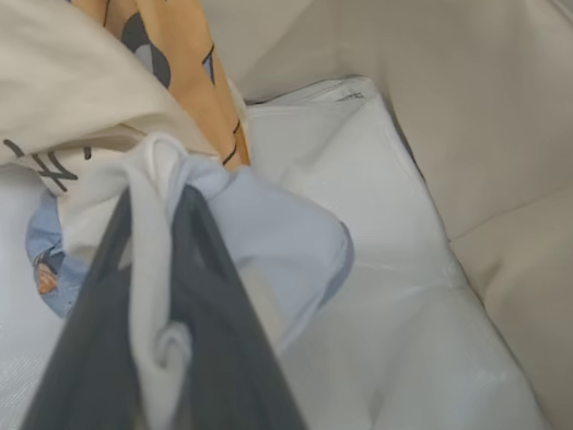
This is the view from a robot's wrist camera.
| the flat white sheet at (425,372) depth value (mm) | 270 |
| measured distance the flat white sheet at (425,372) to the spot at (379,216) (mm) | 75 |
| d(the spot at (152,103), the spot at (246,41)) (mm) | 92 |
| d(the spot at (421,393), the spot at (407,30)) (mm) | 163 |
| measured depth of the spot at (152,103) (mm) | 174 |
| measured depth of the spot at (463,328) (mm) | 273 |
